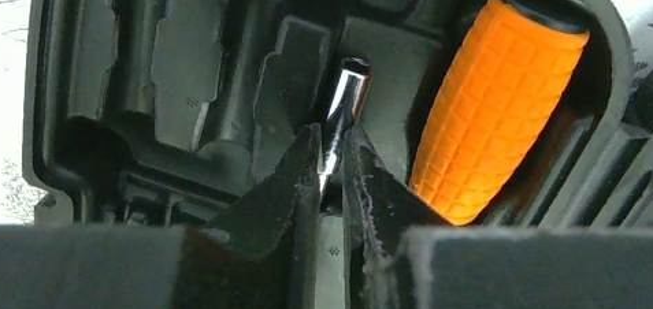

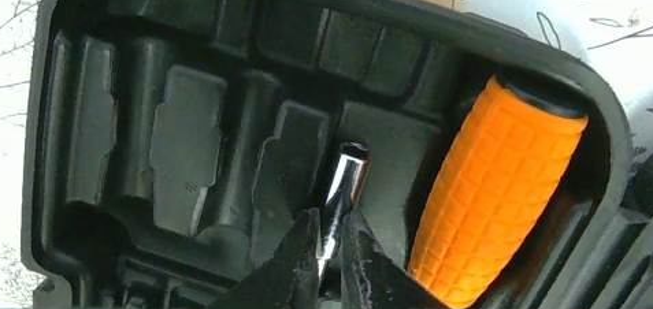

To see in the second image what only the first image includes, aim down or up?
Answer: down
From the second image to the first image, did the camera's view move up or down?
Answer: down
